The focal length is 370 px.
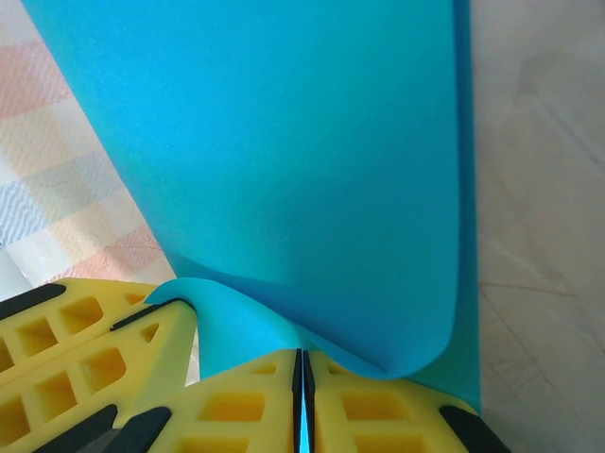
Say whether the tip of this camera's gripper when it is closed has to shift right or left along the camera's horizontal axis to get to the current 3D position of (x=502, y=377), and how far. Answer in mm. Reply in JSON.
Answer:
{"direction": "right", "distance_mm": 30}

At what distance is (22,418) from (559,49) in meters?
0.129

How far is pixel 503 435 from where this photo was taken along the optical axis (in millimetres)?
63

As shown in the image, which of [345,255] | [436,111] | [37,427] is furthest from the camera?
[37,427]

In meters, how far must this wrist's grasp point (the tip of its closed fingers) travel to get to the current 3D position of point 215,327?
0.038

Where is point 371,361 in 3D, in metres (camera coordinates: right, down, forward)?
(0.015, 0.028, 0.076)

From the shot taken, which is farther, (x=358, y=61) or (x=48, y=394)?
(x=48, y=394)

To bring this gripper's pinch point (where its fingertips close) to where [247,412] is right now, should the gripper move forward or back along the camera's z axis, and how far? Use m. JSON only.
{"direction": "back", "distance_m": 0.022}

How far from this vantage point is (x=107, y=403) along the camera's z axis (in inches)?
3.62

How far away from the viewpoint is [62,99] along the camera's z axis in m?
0.111

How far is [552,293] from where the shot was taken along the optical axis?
0.045 m

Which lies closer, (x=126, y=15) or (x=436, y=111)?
(x=436, y=111)

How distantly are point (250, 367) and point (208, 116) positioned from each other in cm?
5.2

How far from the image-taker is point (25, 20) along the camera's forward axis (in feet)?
0.312

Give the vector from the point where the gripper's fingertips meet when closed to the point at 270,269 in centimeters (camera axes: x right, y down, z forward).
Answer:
(-0.8, -2.6, -1.0)

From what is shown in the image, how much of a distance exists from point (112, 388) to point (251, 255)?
5.2 cm

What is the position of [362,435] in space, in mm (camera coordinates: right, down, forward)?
(10, 32, 56)

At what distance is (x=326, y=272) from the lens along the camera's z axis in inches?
2.76

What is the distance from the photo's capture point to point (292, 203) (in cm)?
6.6

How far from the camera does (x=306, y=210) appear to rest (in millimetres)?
65

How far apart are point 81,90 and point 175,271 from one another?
6.0 centimetres

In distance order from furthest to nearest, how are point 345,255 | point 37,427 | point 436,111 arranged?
point 37,427 > point 345,255 > point 436,111

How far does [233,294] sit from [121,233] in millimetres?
70

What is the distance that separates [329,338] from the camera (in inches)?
3.23

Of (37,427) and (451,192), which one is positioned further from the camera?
(37,427)

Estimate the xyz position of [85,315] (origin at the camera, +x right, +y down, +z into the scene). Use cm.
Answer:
(-6.7, 2.8, 11.6)
